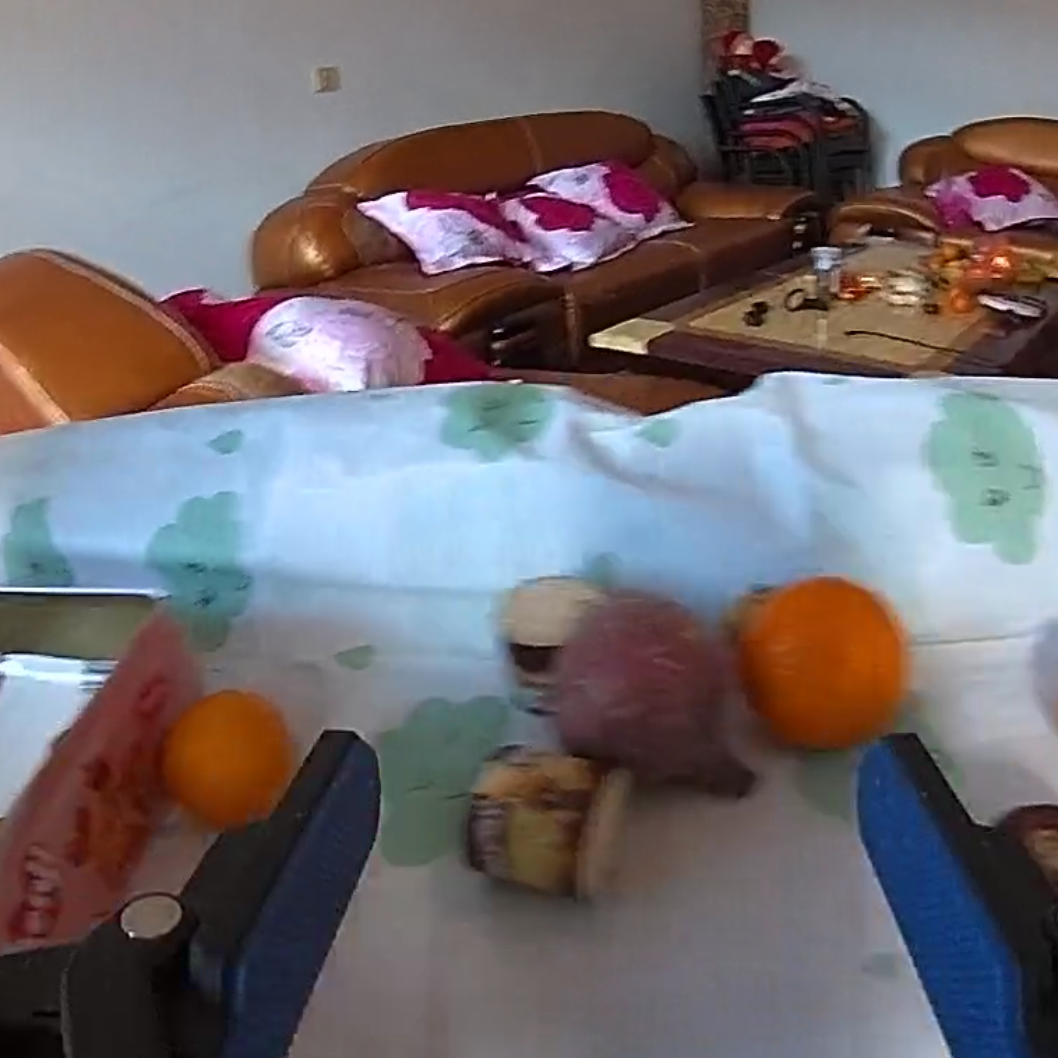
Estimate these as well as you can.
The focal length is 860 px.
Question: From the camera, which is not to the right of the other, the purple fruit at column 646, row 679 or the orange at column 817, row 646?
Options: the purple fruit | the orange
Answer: the purple fruit

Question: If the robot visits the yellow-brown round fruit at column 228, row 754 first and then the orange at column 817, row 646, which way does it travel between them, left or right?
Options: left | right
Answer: right

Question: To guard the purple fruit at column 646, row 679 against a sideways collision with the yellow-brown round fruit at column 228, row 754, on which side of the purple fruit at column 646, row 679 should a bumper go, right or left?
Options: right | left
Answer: left

